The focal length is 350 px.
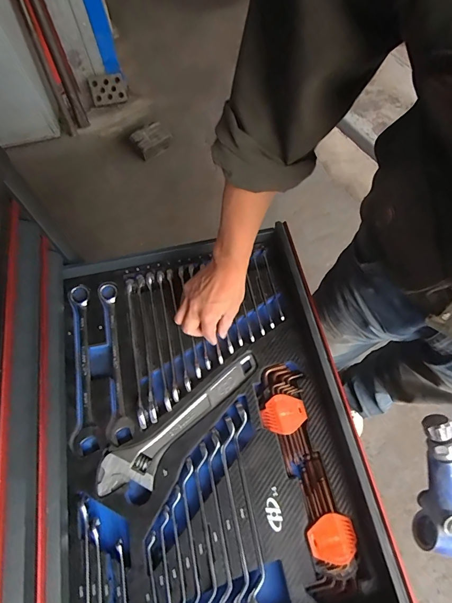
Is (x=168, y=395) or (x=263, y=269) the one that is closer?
(x=168, y=395)

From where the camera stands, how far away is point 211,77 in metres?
1.834

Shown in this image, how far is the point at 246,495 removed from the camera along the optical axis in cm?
49.6

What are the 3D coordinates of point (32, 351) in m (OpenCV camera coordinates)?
(-0.247, 0.064, 0.452)

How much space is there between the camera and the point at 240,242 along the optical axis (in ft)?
1.567

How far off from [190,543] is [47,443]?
0.230 m

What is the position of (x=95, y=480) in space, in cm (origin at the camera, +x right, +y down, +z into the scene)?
(-18.5, 25.4, 50.2)

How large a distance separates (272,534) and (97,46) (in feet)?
6.678

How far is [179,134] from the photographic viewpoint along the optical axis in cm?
172.4

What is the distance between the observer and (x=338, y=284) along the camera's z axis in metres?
0.586

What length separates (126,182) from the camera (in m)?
1.598

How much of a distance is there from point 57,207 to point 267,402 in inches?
52.47

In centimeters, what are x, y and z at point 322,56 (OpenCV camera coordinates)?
(6.7, -17.0, 24.7)

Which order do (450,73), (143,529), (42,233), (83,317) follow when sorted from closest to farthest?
(450,73) < (143,529) < (42,233) < (83,317)

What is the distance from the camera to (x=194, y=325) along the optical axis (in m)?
0.540

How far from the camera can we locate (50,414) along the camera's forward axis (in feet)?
1.531

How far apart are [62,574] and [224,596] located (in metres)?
0.201

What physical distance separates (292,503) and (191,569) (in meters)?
0.157

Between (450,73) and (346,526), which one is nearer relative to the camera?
(450,73)

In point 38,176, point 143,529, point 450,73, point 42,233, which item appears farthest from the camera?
point 38,176

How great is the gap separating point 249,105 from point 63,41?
172.4 centimetres

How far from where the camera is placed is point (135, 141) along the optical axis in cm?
161.1
